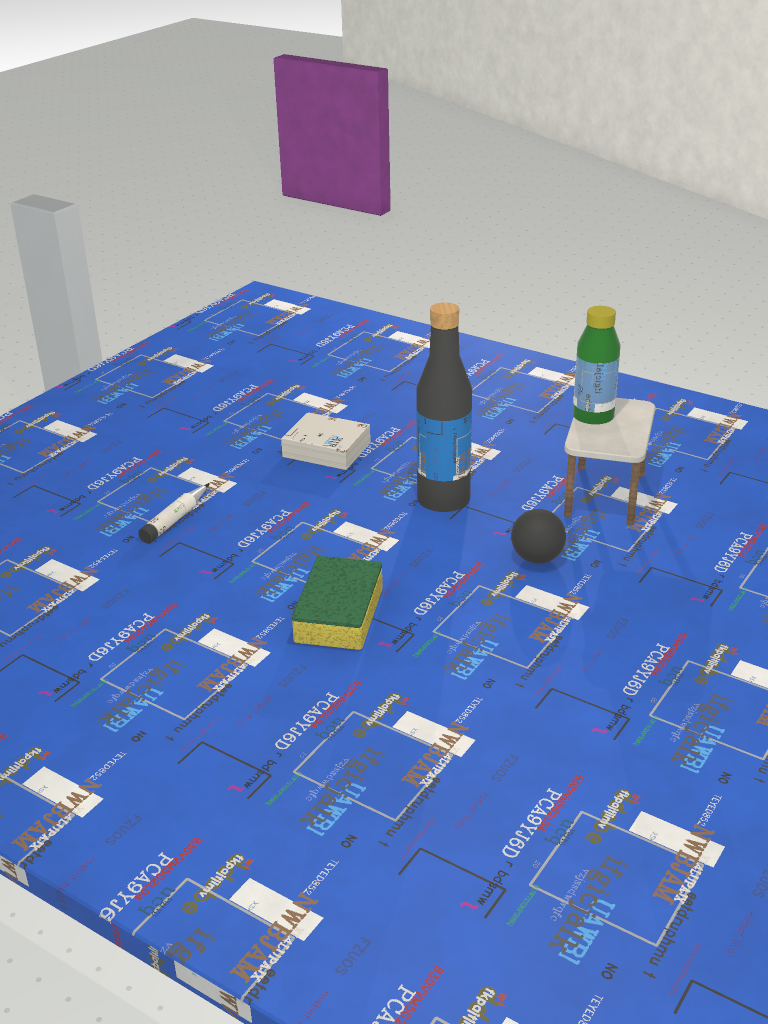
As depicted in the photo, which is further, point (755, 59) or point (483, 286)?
point (755, 59)

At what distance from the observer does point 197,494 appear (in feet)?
4.621

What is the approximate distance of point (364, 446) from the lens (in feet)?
4.949

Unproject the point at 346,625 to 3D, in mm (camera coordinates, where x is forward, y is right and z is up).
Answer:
(1175, -35, -107)

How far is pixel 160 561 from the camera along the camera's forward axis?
1322mm

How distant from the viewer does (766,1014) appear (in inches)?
33.52

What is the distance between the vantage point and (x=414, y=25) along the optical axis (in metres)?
5.537

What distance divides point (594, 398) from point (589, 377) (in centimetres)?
2.5

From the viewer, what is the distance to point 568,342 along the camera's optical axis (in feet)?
11.137

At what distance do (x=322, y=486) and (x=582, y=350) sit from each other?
13.21 inches

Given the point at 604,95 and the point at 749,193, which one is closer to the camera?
the point at 749,193

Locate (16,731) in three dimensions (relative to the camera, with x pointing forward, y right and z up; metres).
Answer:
(1.105, -0.325, -0.194)

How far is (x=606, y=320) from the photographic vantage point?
4.293ft

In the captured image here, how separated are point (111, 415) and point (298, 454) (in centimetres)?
27.6

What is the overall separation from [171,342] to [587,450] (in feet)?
2.349

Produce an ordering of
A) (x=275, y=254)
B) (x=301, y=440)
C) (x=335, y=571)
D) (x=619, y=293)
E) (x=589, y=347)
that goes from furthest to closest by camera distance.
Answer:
(x=275, y=254) > (x=619, y=293) > (x=301, y=440) > (x=589, y=347) > (x=335, y=571)

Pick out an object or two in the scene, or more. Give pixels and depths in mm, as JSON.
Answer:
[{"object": "marker", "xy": [170, 515], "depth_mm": 1368}, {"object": "box", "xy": [326, 440], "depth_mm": 1478}]

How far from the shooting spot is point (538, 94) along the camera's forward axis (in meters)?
4.964
